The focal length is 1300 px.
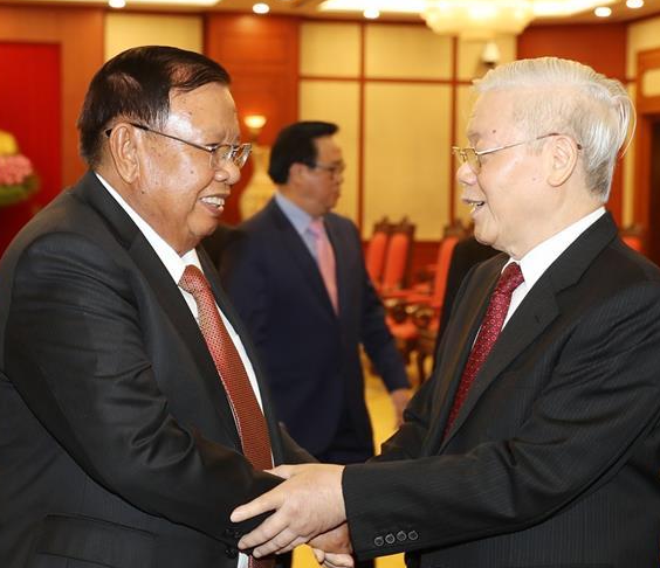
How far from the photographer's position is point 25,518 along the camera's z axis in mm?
2278

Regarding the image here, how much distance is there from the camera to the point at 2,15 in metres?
15.9

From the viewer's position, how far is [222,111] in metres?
2.46

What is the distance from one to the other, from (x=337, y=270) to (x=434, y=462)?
98.6 inches

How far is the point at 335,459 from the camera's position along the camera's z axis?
182 inches

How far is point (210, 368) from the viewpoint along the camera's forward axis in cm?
238

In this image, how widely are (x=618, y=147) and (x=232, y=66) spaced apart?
13939 millimetres

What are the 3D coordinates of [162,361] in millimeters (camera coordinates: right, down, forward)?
(-296, 137, 2284)

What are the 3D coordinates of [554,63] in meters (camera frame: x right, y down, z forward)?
(0.41, -0.41, 2.40)

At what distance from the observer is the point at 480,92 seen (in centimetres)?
248

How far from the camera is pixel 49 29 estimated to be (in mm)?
15964

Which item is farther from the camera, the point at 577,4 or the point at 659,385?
the point at 577,4

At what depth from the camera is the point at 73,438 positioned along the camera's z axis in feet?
7.19

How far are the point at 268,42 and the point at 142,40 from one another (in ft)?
5.23

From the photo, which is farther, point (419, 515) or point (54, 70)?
point (54, 70)

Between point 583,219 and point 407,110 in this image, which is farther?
point 407,110

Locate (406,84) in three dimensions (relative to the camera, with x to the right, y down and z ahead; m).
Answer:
(1.00, -2.61, 16.96)

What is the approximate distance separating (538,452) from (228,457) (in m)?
0.55

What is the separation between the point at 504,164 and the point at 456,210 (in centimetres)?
1484

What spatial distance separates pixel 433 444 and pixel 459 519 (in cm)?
24

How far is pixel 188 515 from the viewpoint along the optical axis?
7.38ft
